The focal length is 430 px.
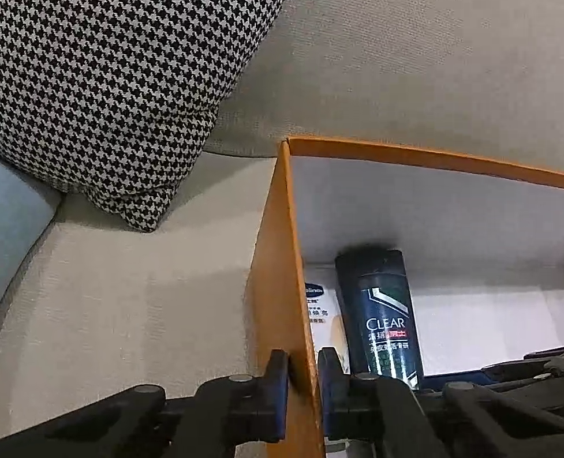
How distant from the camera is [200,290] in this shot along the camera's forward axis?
0.26 meters

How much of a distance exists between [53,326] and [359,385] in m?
0.20

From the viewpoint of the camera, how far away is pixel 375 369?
21.6 cm

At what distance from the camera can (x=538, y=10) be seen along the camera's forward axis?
0.972ft

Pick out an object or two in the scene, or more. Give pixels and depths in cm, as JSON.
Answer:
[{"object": "tube", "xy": [321, 304], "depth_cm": 24.8}, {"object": "houndstooth cushion", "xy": [64, 21], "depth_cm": 20.0}, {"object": "bottle", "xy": [381, 310], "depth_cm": 23.5}]

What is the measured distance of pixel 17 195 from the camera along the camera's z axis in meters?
0.23

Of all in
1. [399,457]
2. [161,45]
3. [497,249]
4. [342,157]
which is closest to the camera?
[399,457]

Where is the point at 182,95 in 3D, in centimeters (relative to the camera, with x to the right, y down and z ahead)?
(-5.9, -7.9, 24.1)

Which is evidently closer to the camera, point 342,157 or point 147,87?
point 342,157

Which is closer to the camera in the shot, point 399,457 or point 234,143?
point 399,457

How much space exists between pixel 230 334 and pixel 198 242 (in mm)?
68

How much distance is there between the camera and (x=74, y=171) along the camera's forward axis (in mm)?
244

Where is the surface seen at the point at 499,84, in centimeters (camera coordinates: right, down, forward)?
(19.1, -13.2, 33.4)

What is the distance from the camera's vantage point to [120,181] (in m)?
0.25

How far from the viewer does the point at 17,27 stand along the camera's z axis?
7.60 inches

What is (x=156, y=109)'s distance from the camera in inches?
9.36

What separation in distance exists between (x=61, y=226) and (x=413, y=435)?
10.53 inches

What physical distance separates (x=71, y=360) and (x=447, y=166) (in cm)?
23.1
